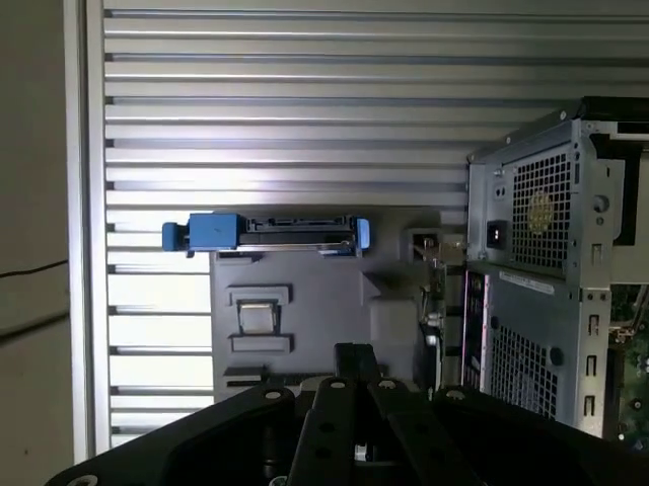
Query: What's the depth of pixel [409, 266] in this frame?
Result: 37.5 centimetres
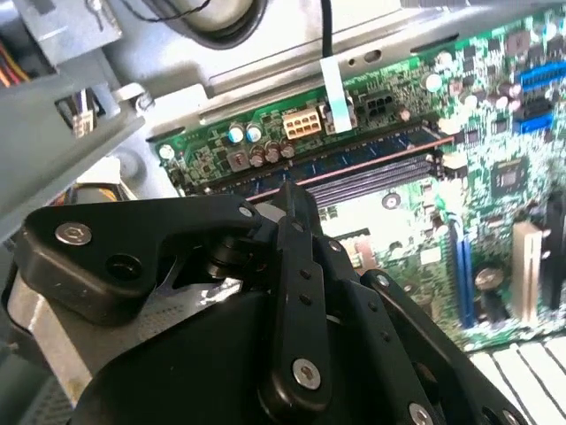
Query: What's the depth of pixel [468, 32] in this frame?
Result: 17.8 centimetres
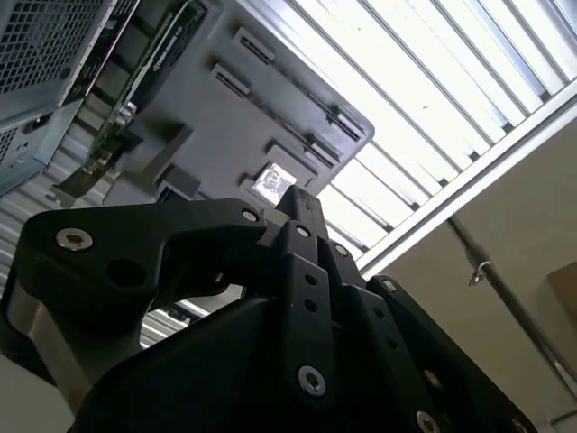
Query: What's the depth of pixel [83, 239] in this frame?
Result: 7.2 centimetres
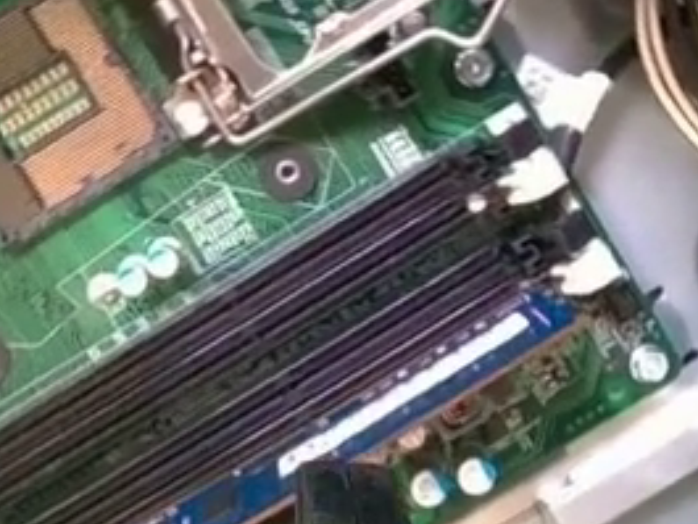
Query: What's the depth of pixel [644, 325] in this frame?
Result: 22.3 centimetres
